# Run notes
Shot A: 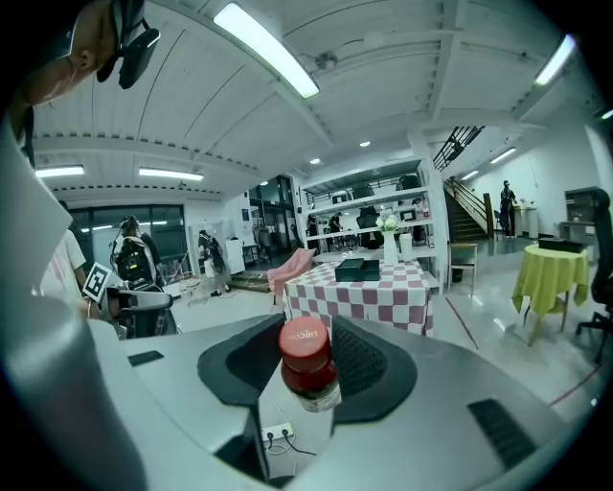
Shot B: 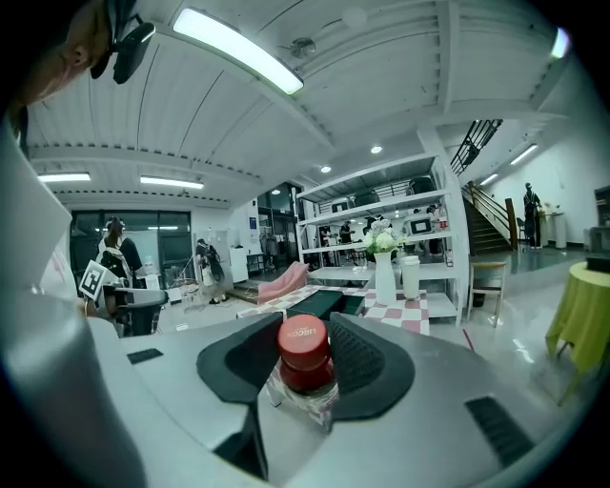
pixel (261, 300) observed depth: 1.56 metres
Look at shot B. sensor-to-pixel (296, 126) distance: 1.86 metres
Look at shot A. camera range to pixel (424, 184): 1.81 metres
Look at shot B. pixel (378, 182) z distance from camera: 1.86 metres
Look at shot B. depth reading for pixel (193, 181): 2.27 metres
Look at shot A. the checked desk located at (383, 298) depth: 0.59 metres
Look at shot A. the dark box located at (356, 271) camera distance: 0.76 metres
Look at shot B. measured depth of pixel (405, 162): 1.28 metres
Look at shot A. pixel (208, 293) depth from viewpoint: 3.17 metres
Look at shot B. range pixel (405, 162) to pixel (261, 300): 2.26 metres
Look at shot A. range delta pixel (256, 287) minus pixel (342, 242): -2.69 metres
